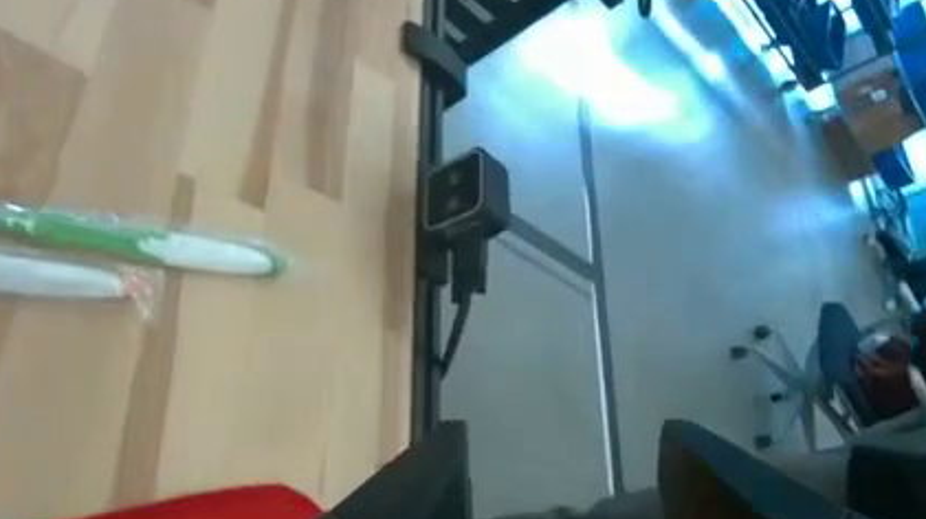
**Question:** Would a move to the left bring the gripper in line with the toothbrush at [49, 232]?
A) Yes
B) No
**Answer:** A) Yes

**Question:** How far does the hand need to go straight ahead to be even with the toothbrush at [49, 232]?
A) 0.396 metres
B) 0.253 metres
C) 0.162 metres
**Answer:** C) 0.162 metres

